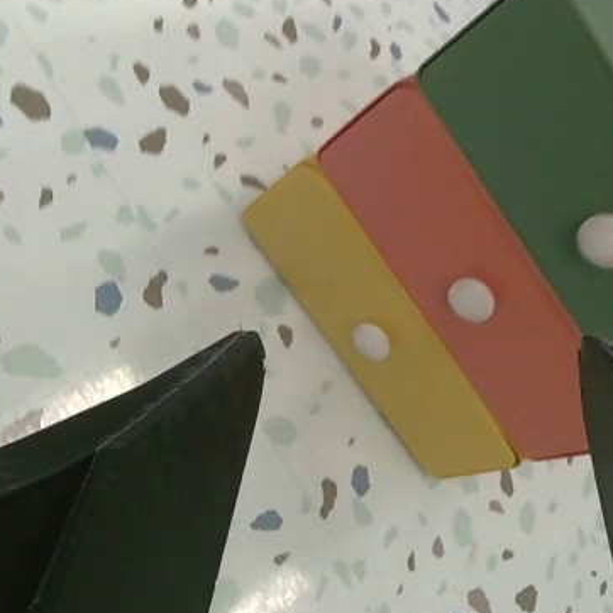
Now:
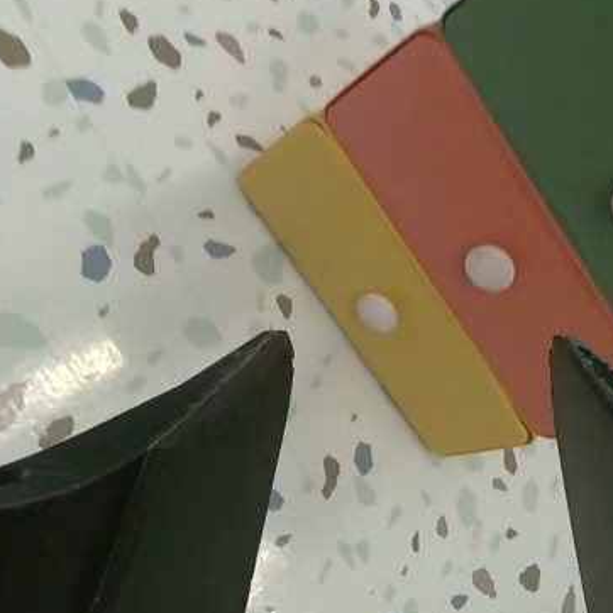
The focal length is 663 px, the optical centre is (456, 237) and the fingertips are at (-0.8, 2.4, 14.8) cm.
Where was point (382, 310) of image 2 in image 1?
[375, 339]
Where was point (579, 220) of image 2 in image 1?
[550, 256]
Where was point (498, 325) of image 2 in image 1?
[483, 353]
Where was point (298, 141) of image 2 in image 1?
[295, 182]
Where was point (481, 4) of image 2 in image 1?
[451, 60]
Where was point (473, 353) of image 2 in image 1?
[461, 379]
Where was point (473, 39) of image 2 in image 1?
[447, 91]
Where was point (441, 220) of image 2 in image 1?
[426, 255]
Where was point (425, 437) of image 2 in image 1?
[421, 460]
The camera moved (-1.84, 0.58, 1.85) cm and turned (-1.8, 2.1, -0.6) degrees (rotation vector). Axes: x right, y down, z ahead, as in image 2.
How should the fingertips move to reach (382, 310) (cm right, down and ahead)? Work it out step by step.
Match in image 1: (375, 339)
Lens distortion: small
Without the rotation = (375, 339) rotated by (1.8, -2.1, 0.6) degrees = (350, 317)
Disparity in x = 350 - 382 = -32 px
Pixels from centre = 350 - 456 = -106 px
Depth = (focal length * move right - pixels from centre * move ahead) / disparity = (663 * (-1.84) - (-106) * 1.85) / (-32) = (-1219.92 - (-196.1)) / (-32) = -1023.82 / (-32) = 32.0 cm
Right of the camera = (x - centre x) * depth / focal length = (382 - 456) * 32.0 / 663 = -3.6 cm
Down from the camera = (y - centre y) * depth / focal length = (310 - 237) * 32.0 / 663 = 3.5 cm
From the fingertips = (right, down, depth) - fingertips = (-3.6, 3.5, 32.0) - (-0.8, 2.4, 14.8) = (-2.8, 1.1, 17.2) cm
Between the fingers? no
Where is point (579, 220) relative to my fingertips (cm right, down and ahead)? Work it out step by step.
Match in image 1: (550, 256)
Lens distortion: small
Without the rotation = (550, 256) rotated by (1.8, -2.1, 0.6) degrees = (525, 236)
Disparity in x = 525 - 579 = -54 px
Pixels from centre = 525 - 456 = 69 px
Depth = (focal length * move right - pixels from centre * move ahead) / disparity = (663 * (-1.84) - 69 * 1.85) / (-54) = (-1219.92 - 127.65) / (-54) = -1347.57 / (-54) = 25.0 cm
Right of the camera = (x - centre x) * depth / focal length = (579 - 456) * 25.0 / 663 = 4.6 cm
Down from the camera = (y - centre y) * depth / focal length = (220 - 237) * 25.0 / 663 = -0.6 cm
From the fingertips = (right, down, depth) - fingertips = (4.6, -0.6, 25.0) - (-0.8, 2.4, 14.8) = (5.4, -3.0, 10.2) cm
Between the fingers? no
